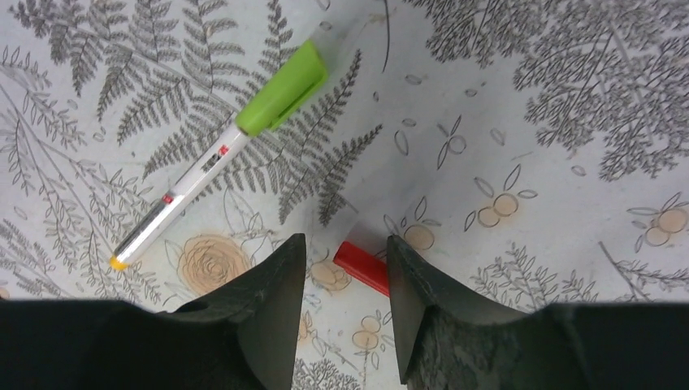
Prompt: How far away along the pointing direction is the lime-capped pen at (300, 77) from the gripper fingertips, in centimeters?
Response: around 3 centimeters

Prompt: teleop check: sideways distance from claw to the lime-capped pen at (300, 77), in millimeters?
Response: 16 millimeters to the left

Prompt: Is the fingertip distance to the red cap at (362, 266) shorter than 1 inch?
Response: yes

